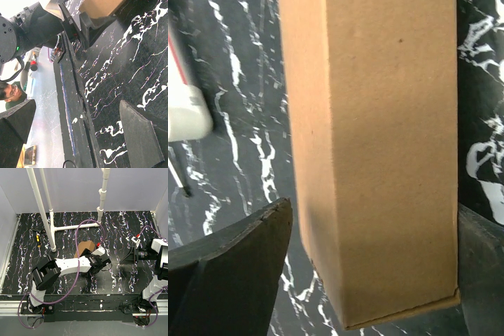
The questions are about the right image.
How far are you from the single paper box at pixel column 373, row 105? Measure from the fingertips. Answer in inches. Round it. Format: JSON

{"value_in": 2}

